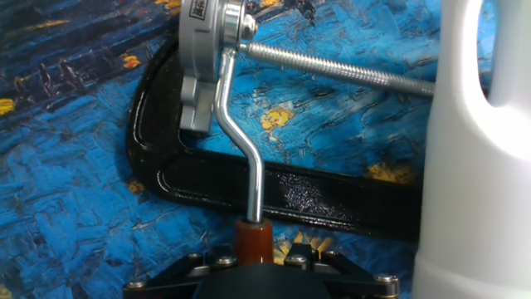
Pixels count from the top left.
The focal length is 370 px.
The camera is 30.0cm above the tabletop.
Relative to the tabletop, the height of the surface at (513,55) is 8.4cm.
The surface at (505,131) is 9.5cm above the tabletop.
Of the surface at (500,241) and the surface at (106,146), the surface at (106,146) is lower.
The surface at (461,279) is 8.5cm above the tabletop.
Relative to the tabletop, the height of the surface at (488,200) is 9.4cm.
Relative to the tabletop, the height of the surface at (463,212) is 8.4cm.
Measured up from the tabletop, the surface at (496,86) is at 7.4cm.
